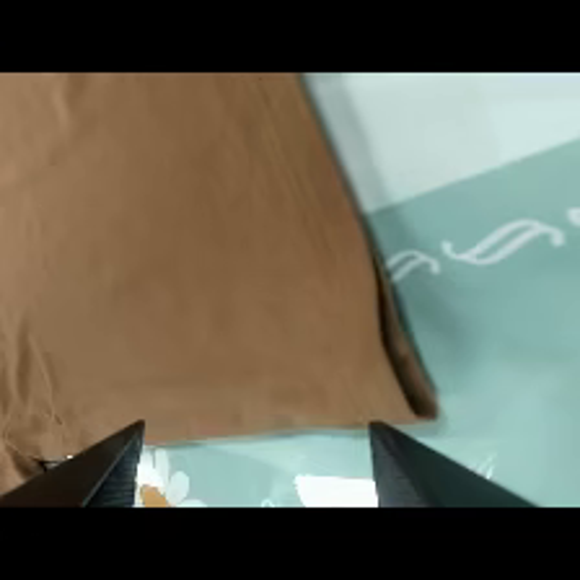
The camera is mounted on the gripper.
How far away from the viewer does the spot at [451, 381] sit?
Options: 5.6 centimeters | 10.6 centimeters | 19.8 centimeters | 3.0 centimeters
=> 19.8 centimeters
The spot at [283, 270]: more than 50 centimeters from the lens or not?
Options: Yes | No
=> No
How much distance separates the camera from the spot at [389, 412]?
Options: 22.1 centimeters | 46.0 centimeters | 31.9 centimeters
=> 22.1 centimeters
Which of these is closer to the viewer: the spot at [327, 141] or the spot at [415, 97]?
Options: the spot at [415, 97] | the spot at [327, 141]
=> the spot at [415, 97]
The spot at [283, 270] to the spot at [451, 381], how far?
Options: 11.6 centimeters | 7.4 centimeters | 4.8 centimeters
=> 7.4 centimeters
